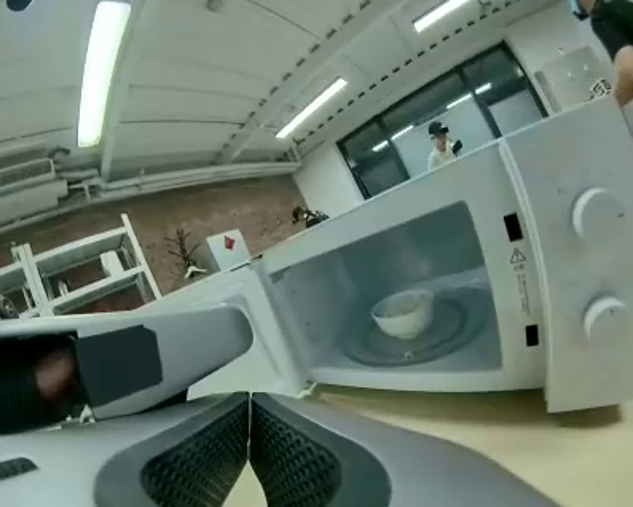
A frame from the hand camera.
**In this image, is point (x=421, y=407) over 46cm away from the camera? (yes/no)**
no

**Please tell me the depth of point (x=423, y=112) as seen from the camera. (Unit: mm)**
3771mm

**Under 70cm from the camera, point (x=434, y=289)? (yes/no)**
yes

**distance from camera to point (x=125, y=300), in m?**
2.066m

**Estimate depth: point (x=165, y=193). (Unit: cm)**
294.8cm

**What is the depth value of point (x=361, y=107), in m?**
4.082m

